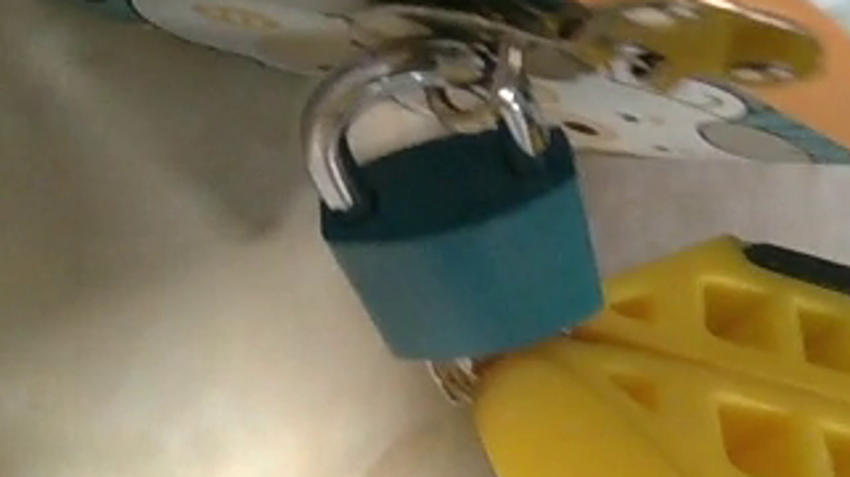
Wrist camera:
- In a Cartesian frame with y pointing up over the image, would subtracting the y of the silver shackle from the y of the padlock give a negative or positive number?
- negative
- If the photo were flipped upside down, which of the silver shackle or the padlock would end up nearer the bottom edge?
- the silver shackle
